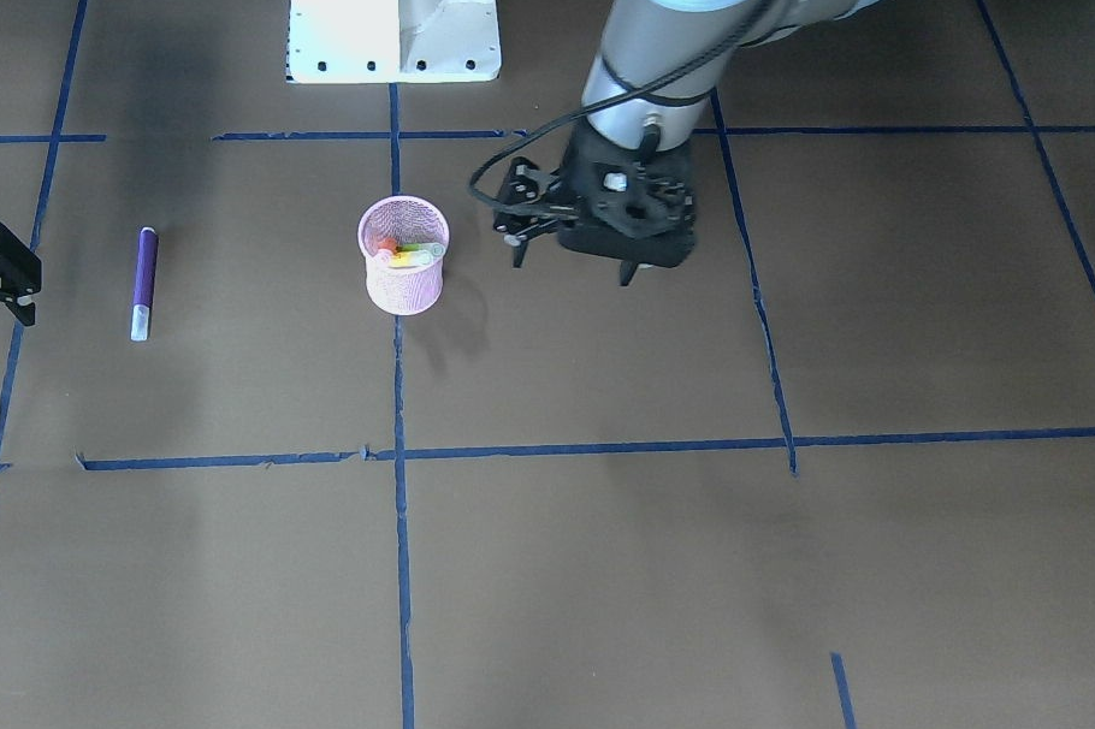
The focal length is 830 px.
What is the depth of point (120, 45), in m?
1.030
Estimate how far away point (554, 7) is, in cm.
108.9
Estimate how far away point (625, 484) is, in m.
0.832
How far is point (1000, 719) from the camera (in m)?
0.755
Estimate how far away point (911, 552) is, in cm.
81.6
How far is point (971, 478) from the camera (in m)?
0.851
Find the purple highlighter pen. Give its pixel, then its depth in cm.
(144, 294), 88.1 cm
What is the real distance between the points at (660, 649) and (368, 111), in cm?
68.4
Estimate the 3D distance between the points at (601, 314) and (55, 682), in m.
0.637
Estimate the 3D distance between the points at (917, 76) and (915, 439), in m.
0.506
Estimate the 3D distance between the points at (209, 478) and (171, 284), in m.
0.224
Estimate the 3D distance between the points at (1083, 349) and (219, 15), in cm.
109.5
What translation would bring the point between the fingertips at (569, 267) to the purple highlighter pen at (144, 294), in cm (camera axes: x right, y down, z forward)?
-42.6, 0.9, 17.9
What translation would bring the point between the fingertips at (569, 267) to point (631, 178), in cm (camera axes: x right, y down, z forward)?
2.1, -4.4, -14.6
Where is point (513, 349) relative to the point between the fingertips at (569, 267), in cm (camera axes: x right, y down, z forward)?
-3.5, 6.8, 18.6
